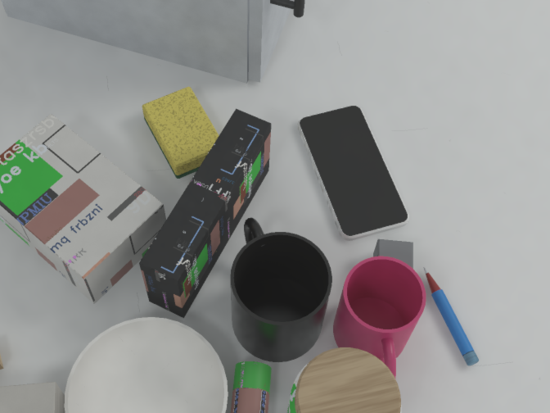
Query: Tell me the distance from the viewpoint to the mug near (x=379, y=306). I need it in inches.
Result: 30.8 inches, roughly.
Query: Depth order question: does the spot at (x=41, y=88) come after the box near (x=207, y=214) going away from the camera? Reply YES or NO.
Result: YES
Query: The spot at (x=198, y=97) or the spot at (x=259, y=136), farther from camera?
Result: The spot at (x=198, y=97) lies farther out.
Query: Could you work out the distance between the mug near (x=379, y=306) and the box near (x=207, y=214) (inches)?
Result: ~7.5 inches
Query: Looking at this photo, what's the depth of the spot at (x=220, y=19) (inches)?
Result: Maybe 32.7 inches.
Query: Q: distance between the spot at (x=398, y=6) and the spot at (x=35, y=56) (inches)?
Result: Just about 16.9 inches.
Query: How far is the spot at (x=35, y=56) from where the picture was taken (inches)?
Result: 36.2 inches or so.
